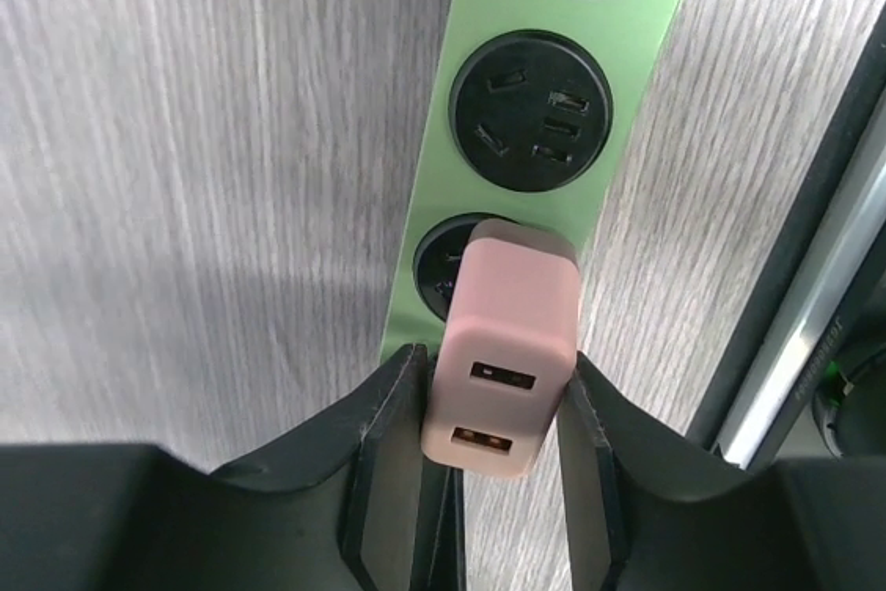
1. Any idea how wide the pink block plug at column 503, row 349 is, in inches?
1.0 inches
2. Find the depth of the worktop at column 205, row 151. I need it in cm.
18.0 centimeters
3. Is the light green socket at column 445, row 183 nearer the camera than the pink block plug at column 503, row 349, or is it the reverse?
the pink block plug
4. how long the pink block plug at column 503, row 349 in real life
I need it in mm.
58 millimeters
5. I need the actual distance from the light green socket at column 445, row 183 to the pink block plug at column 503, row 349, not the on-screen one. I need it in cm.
5.0 centimeters
